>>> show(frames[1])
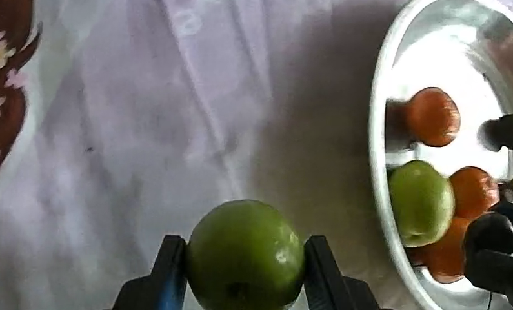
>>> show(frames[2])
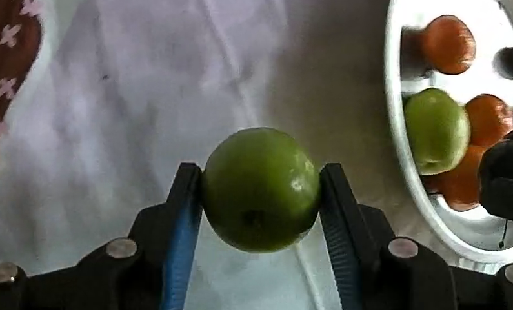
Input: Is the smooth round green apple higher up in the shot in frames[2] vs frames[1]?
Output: Yes
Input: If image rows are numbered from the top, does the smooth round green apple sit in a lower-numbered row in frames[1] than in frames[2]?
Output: No
